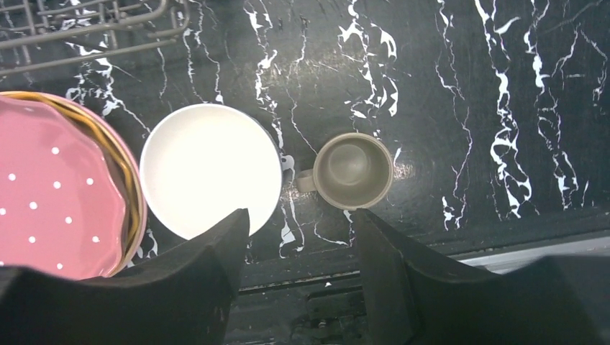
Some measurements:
> Relative to the white bowl located at 210,169, is steering to the right a move toward or away from it?
away from
> Which of the gripper's sides, right or left, faces the olive-grey mug from the wrist camera's view?
right
